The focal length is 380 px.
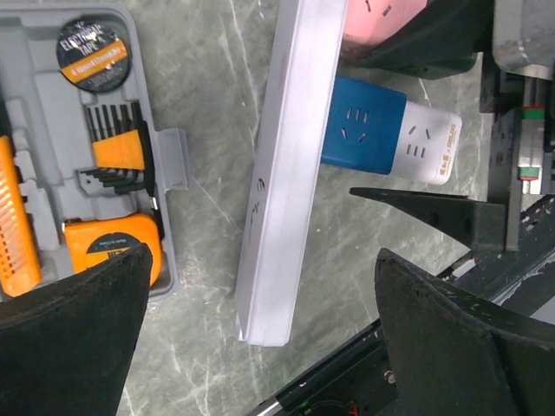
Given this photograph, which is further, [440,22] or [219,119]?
[219,119]

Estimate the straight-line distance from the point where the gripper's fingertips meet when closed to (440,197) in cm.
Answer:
10.5

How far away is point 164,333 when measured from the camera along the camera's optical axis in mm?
309

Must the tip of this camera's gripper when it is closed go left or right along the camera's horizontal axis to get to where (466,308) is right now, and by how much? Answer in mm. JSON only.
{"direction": "right", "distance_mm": 50}

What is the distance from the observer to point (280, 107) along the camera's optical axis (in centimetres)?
22.7

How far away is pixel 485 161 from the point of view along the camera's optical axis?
1.243ft

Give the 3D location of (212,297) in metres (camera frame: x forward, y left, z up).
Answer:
(0.316, 0.055, -0.076)

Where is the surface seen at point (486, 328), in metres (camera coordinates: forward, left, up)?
(0.073, -0.041, -0.024)

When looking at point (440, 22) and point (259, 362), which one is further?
point (259, 362)

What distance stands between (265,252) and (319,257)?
115 mm

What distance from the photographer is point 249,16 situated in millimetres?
282

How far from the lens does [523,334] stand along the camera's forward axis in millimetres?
68

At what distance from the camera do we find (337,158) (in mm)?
256

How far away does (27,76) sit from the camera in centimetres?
24.1

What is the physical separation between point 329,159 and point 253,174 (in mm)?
63

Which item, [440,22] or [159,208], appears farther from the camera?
[159,208]

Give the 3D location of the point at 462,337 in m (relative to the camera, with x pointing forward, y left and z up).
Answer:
(0.078, -0.039, -0.027)

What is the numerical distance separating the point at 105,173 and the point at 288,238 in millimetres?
135

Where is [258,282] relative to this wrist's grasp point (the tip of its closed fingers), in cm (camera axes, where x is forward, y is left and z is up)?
(9.0, 0.6, -2.9)

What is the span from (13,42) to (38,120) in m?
0.05

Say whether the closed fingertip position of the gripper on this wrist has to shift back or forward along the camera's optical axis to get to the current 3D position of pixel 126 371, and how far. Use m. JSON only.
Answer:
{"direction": "back", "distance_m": 0.026}

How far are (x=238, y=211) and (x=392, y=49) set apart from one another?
0.537 ft

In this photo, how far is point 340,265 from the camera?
349 millimetres

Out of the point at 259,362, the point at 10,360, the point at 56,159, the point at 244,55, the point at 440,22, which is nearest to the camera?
the point at 10,360

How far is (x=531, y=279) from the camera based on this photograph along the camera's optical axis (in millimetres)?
425

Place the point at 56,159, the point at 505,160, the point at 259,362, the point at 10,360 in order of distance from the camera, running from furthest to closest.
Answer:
the point at 259,362
the point at 56,159
the point at 505,160
the point at 10,360

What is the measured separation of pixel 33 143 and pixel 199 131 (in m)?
0.11
